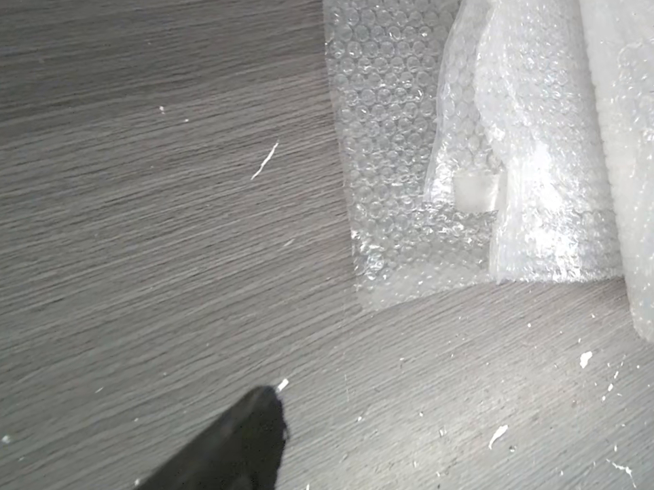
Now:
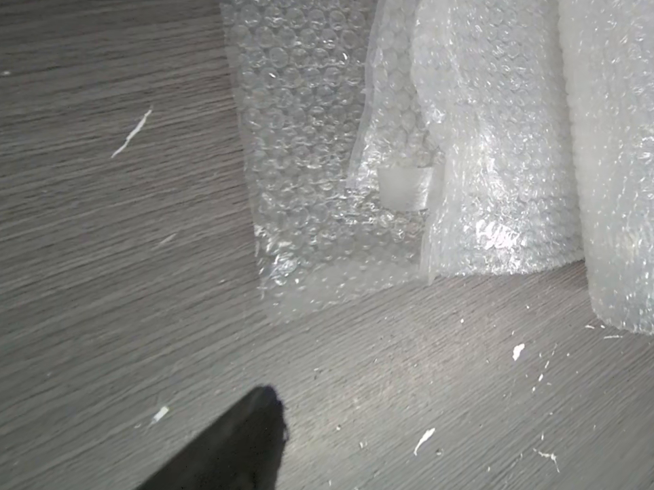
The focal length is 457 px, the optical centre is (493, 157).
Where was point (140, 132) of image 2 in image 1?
[270, 159]
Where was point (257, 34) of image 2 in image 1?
[352, 80]
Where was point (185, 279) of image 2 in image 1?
[300, 275]
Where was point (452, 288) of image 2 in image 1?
[519, 293]
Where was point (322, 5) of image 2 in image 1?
[401, 53]
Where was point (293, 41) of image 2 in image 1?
[379, 83]
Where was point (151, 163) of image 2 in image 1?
[277, 183]
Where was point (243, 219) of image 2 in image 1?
[343, 227]
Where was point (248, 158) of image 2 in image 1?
[346, 177]
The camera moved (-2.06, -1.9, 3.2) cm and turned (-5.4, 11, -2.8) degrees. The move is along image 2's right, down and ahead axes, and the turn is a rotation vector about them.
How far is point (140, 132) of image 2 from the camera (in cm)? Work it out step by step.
Same point in image 1: (270, 159)
Lens distortion: small
With the camera's turn undone = (270, 159) rotated by (5.4, -11, 2.8) degrees = (148, 99)
Parallax in y = 99 - 132 = -33 px
Pixels from centre = 99 - 157 = -58 px
Depth = (focal length * move down - pixels from centre * move ahead) / parallax = (457 * (-1.9) - (-58) * 3.2) / (-33) = (-868.3 - (-185.6)) / (-33) = -682.7 / (-33) = 20.7 cm
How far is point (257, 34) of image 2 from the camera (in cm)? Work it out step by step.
Same point in image 1: (352, 80)
Lens distortion: small, but non-square pixels can throw off triangulation
Depth ~ 22.2 cm
